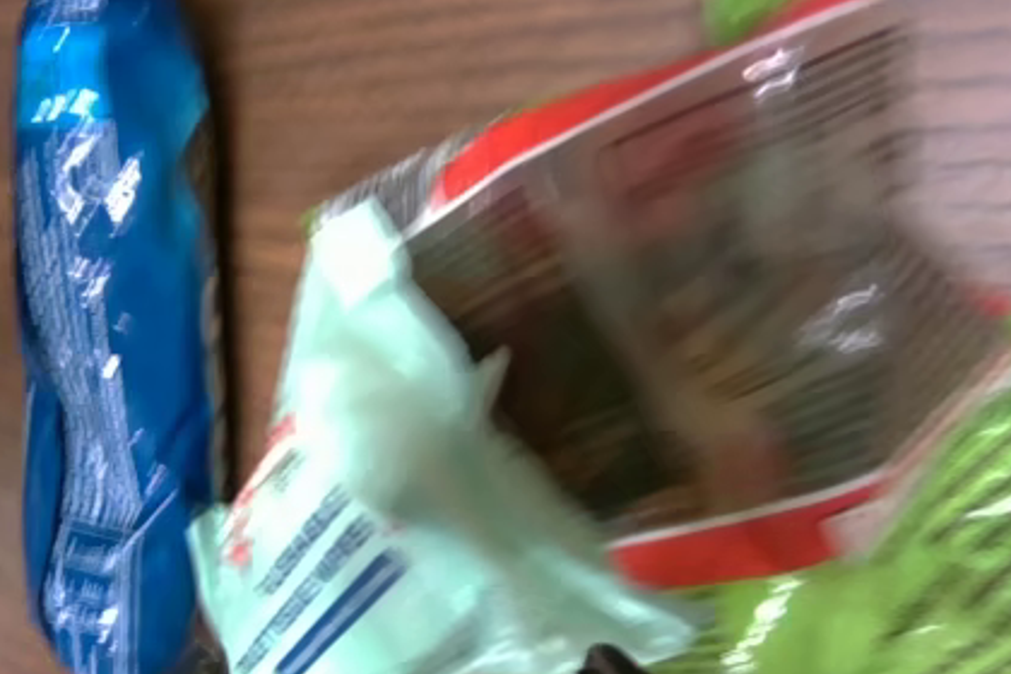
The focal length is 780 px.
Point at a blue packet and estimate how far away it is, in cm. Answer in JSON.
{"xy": [114, 246], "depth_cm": 16.8}
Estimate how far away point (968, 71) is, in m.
0.130
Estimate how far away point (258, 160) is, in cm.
19.1
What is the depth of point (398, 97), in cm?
17.3
